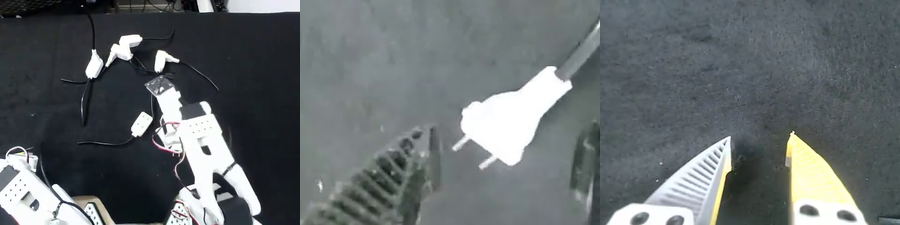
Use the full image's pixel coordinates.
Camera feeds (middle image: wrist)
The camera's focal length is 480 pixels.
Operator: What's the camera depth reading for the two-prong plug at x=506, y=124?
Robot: 17 centimeters
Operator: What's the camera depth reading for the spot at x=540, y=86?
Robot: 17 centimeters
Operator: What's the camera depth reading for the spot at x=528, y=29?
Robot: 16 centimeters
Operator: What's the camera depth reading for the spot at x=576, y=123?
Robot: 17 centimeters
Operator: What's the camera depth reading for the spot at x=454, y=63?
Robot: 16 centimeters
